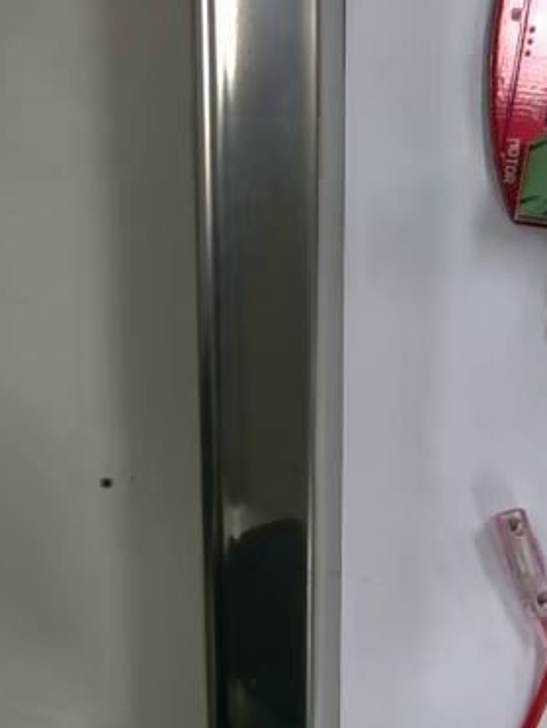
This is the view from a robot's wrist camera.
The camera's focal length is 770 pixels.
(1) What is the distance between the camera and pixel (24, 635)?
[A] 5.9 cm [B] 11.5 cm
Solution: B
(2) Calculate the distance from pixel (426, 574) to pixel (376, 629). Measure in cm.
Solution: 1.2 cm.
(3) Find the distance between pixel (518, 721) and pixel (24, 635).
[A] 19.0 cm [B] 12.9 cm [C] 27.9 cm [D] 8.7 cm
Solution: D
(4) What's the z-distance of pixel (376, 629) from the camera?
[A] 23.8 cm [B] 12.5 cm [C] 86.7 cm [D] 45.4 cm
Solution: B
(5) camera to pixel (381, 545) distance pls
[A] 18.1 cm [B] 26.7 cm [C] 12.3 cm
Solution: C
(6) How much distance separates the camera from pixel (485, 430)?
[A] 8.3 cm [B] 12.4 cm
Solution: B
